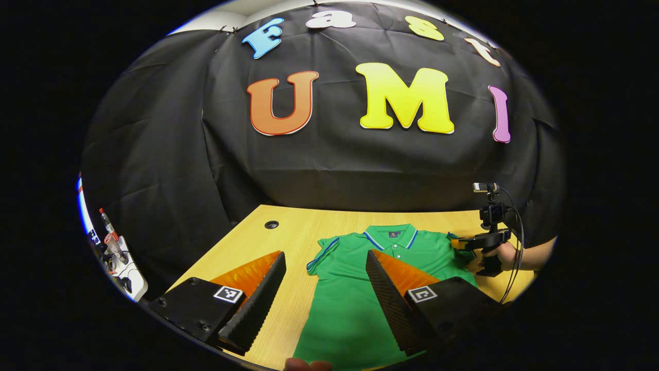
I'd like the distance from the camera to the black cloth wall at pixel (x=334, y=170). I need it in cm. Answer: 55.8 centimeters
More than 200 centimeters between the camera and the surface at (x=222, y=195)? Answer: no
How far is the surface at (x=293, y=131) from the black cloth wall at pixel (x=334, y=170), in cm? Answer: 21.2 centimeters
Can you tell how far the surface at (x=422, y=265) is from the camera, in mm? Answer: 296 millimeters
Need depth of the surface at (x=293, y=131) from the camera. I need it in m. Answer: 0.531 meters
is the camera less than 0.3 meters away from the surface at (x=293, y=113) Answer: no
